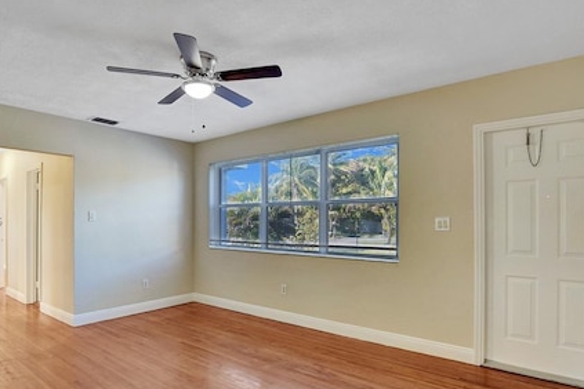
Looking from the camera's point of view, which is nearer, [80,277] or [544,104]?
[544,104]

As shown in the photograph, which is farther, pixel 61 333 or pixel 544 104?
pixel 61 333

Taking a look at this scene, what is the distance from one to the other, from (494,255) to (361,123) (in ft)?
5.96

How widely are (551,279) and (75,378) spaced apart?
3.87 meters

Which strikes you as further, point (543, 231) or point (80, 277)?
point (80, 277)

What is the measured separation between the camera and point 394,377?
305cm

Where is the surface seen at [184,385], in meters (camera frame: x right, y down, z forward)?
(-0.84, 1.48, 2.80)

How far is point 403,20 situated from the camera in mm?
2477

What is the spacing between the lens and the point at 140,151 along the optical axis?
17.1 ft

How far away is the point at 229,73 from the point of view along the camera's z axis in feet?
8.45

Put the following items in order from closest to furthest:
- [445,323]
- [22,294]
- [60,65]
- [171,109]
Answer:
[60,65], [445,323], [171,109], [22,294]

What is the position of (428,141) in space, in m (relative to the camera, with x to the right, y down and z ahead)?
(1.26, -0.48, 3.73)

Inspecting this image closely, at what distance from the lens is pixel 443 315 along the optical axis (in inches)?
138

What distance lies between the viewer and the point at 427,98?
3.76 m

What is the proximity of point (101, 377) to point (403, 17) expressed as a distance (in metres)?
3.40

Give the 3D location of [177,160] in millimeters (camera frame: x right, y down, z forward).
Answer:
(-1741, -493, 5702)

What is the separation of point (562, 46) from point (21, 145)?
4.99 metres

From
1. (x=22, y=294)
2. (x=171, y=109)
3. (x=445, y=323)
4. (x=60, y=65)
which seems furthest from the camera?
(x=22, y=294)

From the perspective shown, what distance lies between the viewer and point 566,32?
8.89 ft

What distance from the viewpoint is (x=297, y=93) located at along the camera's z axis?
374 cm

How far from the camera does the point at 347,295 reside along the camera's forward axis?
4.13 meters

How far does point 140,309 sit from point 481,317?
4.08 meters

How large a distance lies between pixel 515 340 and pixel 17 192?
6.91 metres
